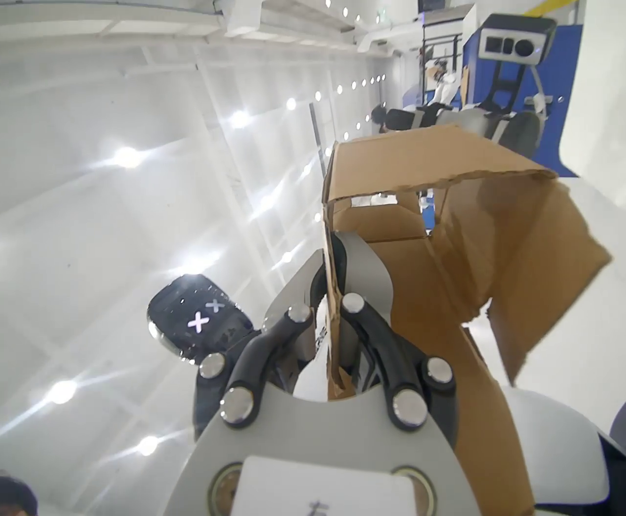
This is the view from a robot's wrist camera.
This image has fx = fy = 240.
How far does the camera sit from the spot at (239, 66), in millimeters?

4206 mm

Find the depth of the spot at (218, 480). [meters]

0.046 m

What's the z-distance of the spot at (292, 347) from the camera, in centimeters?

7.9 cm

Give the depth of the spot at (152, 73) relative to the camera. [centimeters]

317.1 cm

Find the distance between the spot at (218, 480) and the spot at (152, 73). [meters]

4.783 m

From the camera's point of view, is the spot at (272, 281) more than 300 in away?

No

